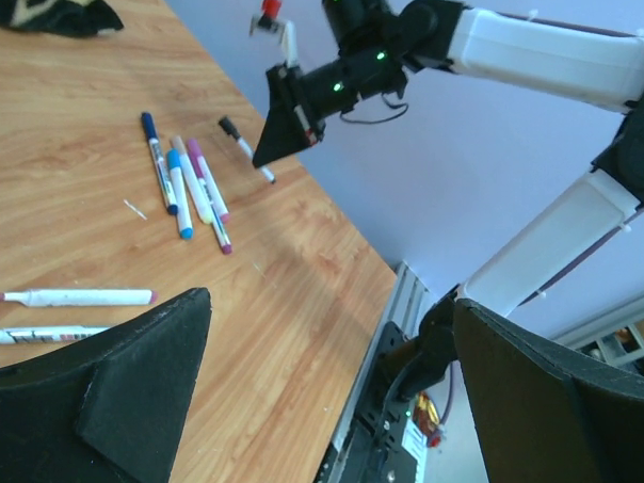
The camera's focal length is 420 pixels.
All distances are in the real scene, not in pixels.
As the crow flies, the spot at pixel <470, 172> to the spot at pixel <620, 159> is 14 inches.
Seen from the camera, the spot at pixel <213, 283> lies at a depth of 17 inches.
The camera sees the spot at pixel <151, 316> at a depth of 5 inches.
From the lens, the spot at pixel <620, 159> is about 14 inches away.
